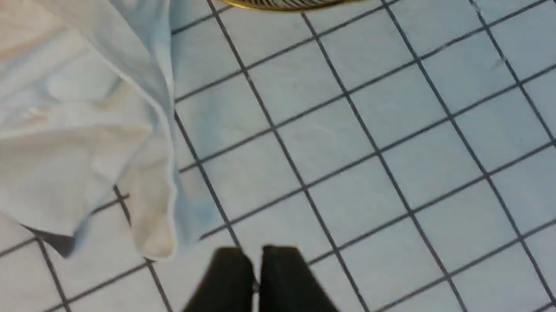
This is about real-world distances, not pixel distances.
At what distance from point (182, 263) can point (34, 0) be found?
15.0 cm

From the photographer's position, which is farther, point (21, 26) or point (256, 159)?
point (256, 159)

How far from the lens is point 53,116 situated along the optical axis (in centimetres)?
35.9

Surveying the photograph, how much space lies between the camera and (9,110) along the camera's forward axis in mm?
353

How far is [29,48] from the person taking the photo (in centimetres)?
31.7

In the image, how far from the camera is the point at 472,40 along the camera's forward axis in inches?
17.11

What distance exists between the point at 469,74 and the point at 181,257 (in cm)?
20.4

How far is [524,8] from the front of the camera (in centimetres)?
44.8

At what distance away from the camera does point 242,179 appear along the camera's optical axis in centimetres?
38.2

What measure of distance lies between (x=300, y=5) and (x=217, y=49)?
0.054 m

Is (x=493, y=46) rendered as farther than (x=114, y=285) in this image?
Yes

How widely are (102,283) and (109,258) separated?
0.013 meters

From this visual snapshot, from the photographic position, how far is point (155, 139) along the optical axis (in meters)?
0.375

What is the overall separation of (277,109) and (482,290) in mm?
148

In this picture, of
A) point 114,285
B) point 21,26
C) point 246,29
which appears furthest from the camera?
point 246,29

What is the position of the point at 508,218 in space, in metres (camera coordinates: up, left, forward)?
(-0.035, -0.129, 0.405)

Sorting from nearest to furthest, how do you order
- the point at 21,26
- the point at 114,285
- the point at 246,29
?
the point at 21,26 → the point at 114,285 → the point at 246,29

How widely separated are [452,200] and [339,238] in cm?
7.0

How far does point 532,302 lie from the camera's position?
393 mm

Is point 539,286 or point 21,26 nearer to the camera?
point 21,26

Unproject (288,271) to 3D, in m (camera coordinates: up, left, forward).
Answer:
(-0.017, -0.002, 0.106)

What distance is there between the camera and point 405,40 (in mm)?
427

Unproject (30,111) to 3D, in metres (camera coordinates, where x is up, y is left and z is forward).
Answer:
(0.023, 0.127, 0.356)
